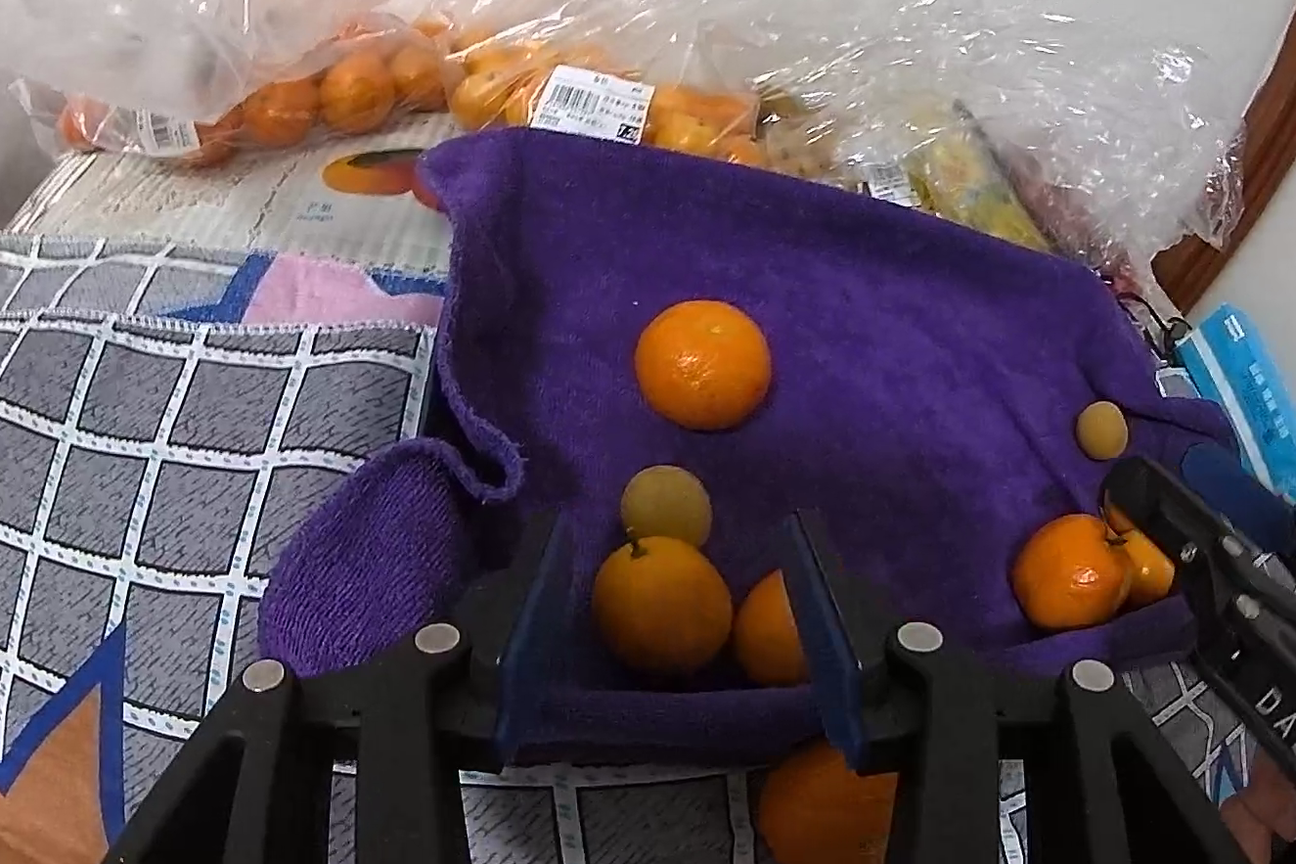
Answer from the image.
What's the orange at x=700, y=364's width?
Approximately 41 millimeters.
